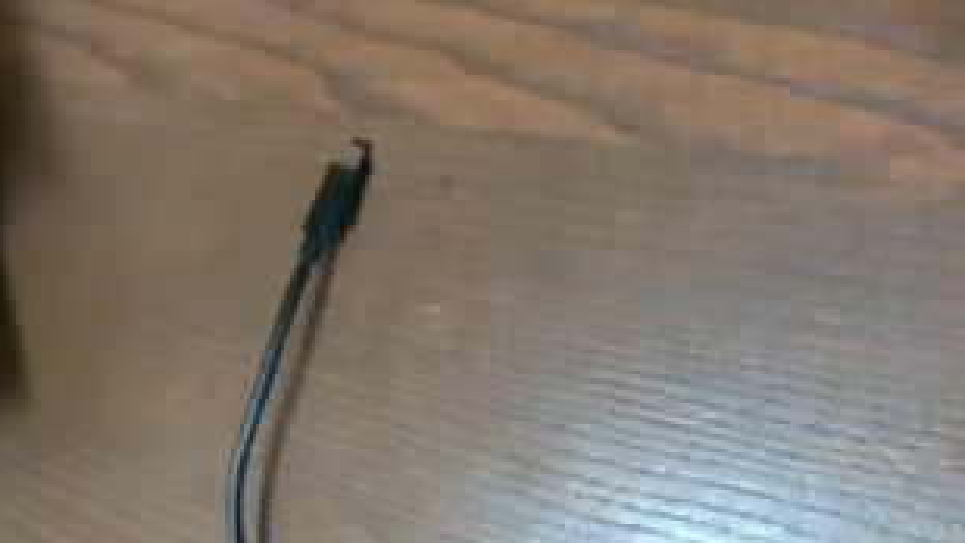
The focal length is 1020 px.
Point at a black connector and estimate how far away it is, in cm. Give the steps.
Pixel: (335, 204)
Opposite edges: (313, 261), (361, 142)
Size in the image = √((361 − 313)² + (261 − 142)²) = 128 px
Physical size ≈ 3.7 cm
Distance = focal length × physical size ÷ size in the image = 1020 × 3.7 ÷ 128 = 29.5 cm
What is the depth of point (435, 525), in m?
0.289
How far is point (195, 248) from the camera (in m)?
0.325
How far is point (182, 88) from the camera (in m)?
0.327
